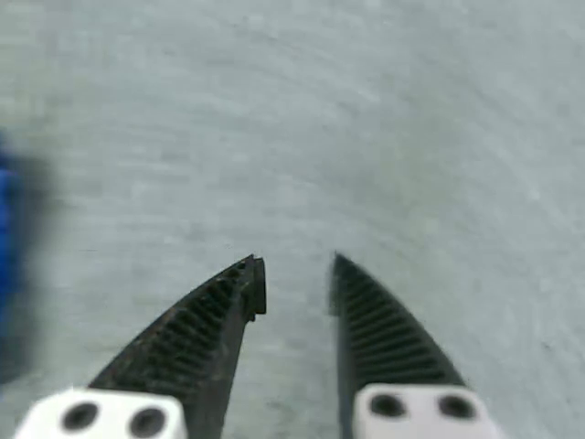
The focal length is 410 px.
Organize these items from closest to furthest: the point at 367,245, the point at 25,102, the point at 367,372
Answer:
the point at 367,372 < the point at 25,102 < the point at 367,245

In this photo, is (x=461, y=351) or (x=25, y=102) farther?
(x=461, y=351)

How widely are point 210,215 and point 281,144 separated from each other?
58 millimetres

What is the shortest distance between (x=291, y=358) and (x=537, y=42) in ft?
0.87

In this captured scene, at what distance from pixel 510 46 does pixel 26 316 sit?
1.082ft

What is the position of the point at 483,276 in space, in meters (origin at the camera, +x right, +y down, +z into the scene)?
(0.125, 0.039, 0.264)

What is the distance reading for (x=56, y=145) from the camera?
21.2cm

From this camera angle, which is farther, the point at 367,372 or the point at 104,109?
the point at 104,109

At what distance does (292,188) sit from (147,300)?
0.326ft

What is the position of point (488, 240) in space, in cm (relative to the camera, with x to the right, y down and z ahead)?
(12.9, 1.7, 26.6)

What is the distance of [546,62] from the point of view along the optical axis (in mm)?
284

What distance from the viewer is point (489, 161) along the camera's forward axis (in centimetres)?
27.0

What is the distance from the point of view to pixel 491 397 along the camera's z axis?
0.856 feet

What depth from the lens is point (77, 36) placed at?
8.54 inches

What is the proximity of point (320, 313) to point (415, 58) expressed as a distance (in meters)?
0.17

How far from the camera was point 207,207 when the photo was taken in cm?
22.8

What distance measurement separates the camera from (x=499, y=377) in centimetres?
26.3

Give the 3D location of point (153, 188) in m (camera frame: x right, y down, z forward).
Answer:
(-0.071, -0.014, 0.222)

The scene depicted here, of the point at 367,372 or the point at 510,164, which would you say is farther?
the point at 510,164

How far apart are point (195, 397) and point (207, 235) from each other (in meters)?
0.15

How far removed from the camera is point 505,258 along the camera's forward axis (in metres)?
0.27

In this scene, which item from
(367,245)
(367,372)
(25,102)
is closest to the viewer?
(367,372)

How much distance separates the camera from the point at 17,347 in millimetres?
203
